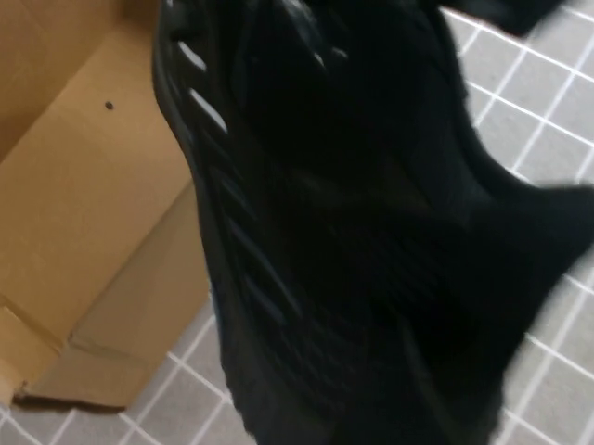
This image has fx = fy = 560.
### From this vantage point, how far off is the box wall located at x=92, y=204? Measure in centimetres. Roughly is fine. Just the number.
43

### From this vantage point, how far off is the surface at x=544, y=333? Measure in centimetres. Roughly is fine. Just the number.
36

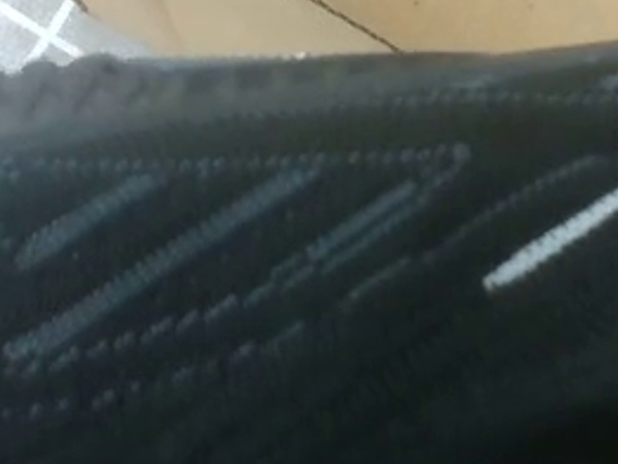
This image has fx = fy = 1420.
### From this vantage point, how far off is the shoe located at x=214, y=316? Measure in centimetres. Roughly is fine. Just the number.
11

### From this vantage point, how far off is the surface at x=517, y=365? Measure in centimetres. Roughly is fine. Just the number.
10

